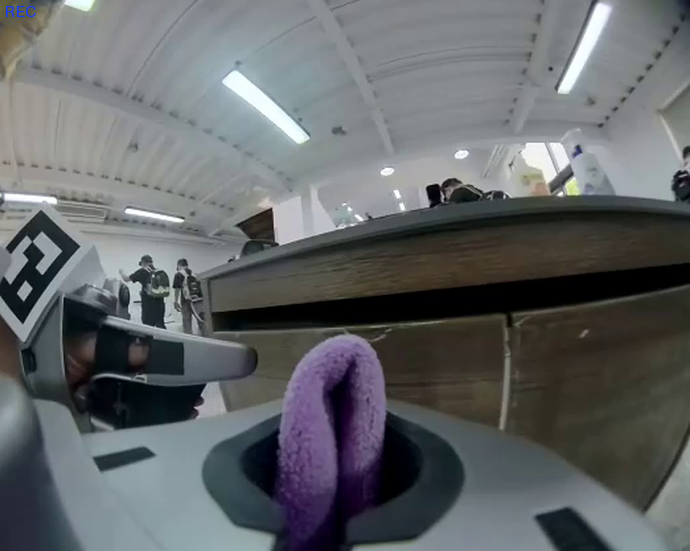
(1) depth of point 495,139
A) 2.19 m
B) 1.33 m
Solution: A
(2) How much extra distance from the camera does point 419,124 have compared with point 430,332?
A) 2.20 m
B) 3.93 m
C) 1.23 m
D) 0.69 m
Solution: A
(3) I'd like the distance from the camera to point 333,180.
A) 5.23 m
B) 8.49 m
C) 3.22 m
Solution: C
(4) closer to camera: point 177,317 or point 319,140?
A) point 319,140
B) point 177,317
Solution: A
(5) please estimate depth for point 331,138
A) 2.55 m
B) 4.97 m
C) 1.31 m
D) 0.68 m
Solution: A
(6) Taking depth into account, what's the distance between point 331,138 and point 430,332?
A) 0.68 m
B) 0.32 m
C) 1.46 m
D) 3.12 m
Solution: D
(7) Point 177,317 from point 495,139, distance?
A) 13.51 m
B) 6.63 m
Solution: B
